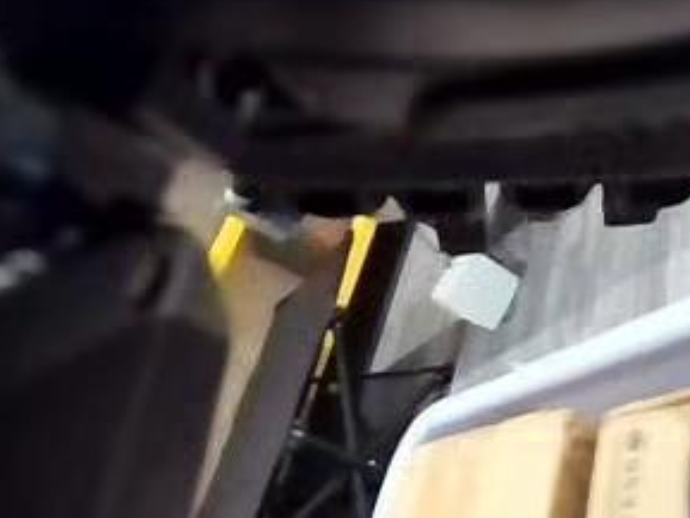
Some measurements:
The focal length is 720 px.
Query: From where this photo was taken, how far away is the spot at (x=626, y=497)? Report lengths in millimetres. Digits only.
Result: 202
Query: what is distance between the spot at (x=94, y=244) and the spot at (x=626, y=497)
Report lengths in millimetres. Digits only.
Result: 192
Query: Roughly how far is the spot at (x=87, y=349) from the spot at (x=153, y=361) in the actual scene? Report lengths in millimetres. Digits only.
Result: 6
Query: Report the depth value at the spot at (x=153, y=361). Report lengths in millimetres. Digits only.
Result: 60
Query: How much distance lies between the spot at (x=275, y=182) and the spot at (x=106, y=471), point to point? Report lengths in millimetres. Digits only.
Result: 30
